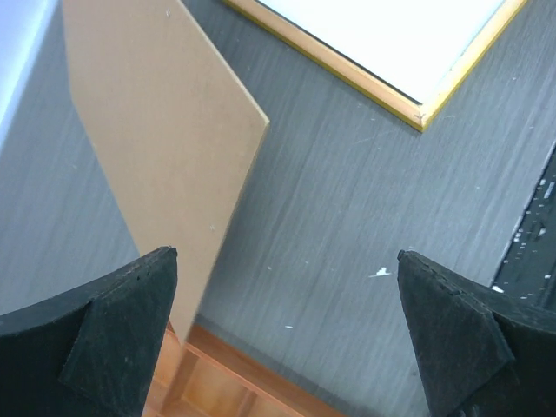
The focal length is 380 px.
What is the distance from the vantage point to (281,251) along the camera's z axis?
0.431 metres

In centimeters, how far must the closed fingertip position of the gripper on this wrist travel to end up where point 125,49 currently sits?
24.6

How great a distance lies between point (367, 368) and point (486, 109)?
0.970ft

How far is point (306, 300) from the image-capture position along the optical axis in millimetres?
418

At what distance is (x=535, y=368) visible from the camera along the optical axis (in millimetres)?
64

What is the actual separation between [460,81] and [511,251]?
0.581 ft

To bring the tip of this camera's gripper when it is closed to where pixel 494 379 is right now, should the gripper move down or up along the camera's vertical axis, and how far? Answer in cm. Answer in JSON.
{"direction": "down", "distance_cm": 1.8}

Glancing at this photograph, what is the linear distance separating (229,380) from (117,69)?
343 mm

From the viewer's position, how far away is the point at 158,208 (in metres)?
0.311

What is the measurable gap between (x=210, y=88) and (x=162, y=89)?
2.68 inches

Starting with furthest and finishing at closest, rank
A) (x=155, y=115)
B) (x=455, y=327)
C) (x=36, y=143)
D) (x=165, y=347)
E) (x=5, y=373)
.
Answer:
(x=36, y=143) > (x=165, y=347) > (x=155, y=115) > (x=455, y=327) > (x=5, y=373)

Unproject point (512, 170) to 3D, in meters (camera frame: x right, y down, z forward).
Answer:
(0.233, -0.037, 0.360)

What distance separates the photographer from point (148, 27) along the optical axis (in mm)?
258

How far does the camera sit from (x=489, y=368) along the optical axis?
80mm

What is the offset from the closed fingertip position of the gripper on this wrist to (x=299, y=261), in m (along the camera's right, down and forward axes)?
(0.021, 0.041, 0.274)

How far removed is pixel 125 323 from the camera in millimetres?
106

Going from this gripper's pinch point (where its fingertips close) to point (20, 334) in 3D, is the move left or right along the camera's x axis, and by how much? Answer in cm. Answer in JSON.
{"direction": "left", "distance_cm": 4.9}

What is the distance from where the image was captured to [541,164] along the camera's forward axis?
13.89 inches

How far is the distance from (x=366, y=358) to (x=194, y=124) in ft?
0.990

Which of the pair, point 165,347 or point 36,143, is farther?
point 36,143

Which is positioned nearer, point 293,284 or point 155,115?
point 155,115

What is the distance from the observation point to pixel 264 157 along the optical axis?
0.447m

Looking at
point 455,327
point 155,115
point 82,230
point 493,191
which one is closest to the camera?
point 455,327

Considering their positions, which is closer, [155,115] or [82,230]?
[155,115]

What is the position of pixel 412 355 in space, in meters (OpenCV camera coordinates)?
(0.138, 0.151, 0.378)

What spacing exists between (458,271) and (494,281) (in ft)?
0.113

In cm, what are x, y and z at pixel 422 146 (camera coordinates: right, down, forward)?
(15.3, -6.6, 39.0)
